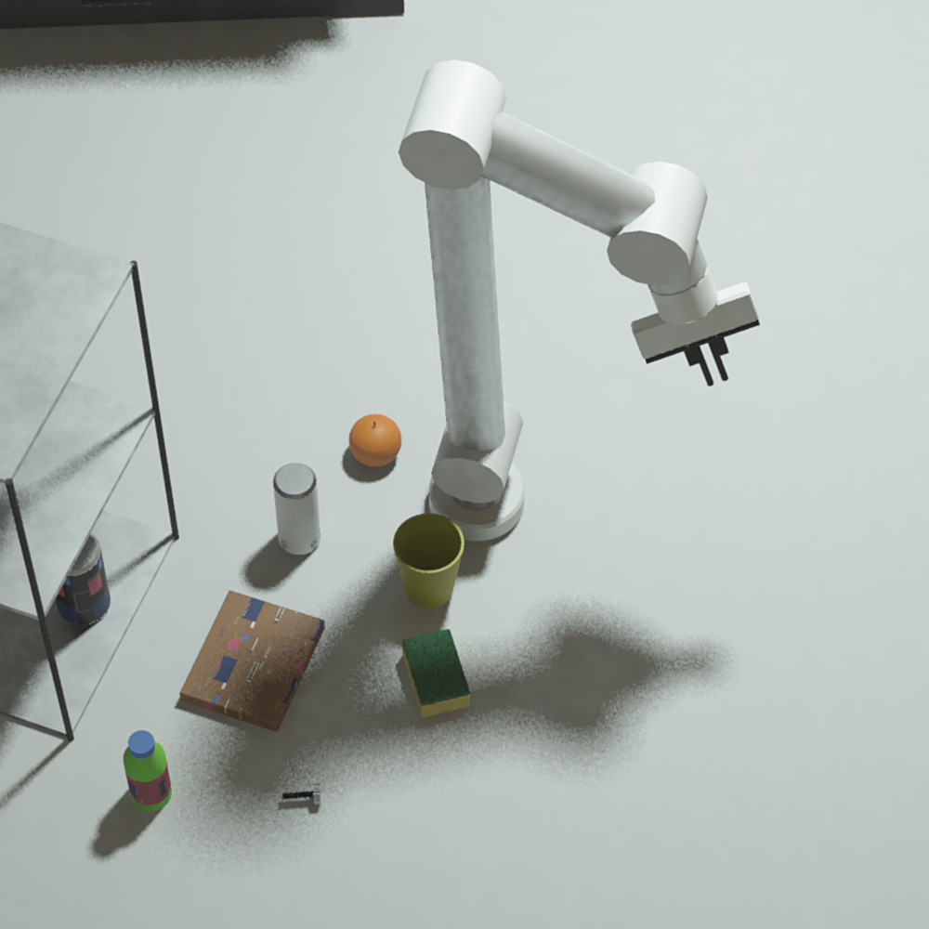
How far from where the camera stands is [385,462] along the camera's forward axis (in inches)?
134.79

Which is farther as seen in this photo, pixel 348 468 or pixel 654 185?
pixel 348 468

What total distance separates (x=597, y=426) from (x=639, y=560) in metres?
0.209

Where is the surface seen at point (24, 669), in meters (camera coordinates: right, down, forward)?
(-0.531, 0.247, 3.272)

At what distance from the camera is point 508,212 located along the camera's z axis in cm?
368.8

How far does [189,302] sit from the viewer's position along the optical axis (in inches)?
141.69

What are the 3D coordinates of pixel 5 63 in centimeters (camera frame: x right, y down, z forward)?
(-65.1, -56.8, 383.8)

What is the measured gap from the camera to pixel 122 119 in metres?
3.780

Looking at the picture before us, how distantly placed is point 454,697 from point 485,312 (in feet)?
1.573

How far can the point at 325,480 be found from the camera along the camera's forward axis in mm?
3438

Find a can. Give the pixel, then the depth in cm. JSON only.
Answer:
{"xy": [85, 587], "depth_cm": 323.7}

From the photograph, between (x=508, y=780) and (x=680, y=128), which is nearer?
(x=508, y=780)

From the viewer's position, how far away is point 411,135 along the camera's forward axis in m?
2.795

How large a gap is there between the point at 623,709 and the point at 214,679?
1.617 ft

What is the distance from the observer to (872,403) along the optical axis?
11.515 ft

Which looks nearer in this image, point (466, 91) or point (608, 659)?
point (466, 91)

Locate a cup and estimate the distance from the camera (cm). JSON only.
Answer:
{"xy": [428, 557], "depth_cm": 334.7}

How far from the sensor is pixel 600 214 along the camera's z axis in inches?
114.10

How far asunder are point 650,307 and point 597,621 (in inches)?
19.46
